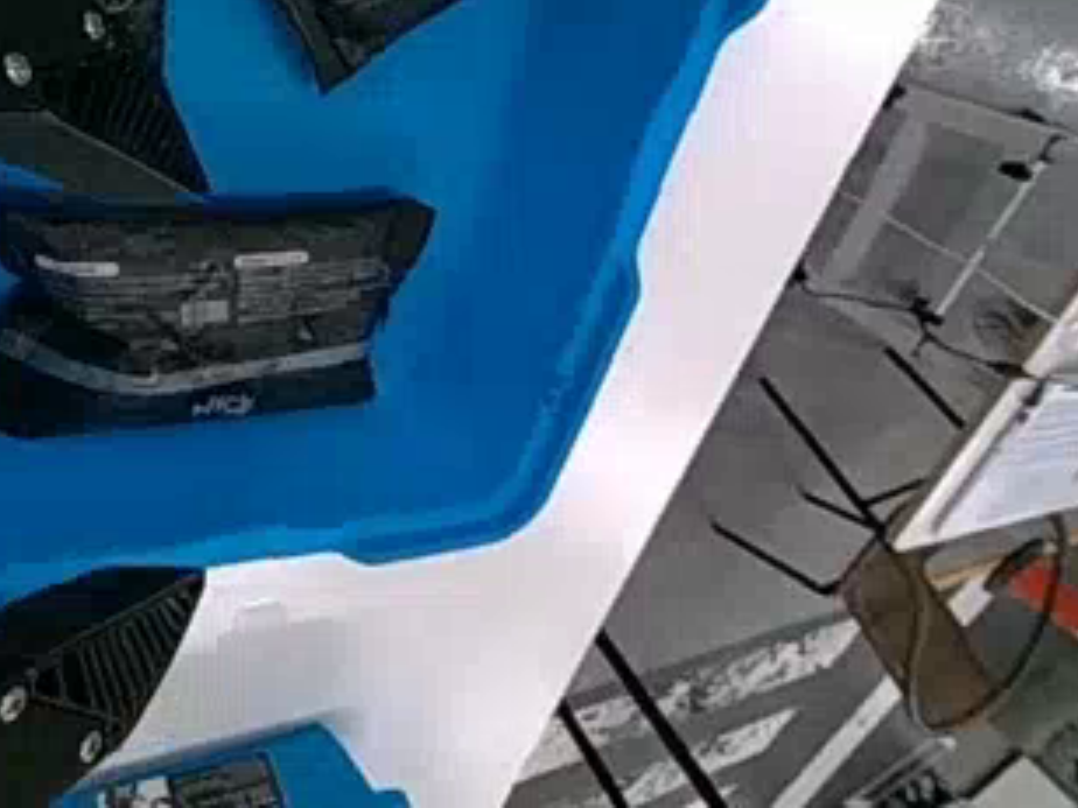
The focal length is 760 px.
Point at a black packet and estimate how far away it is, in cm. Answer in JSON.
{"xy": [194, 313], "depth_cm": 22.9}
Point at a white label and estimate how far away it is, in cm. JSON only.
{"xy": [64, 267], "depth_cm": 20.9}
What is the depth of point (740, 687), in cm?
320.7
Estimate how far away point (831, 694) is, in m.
3.961
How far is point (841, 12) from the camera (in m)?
0.323
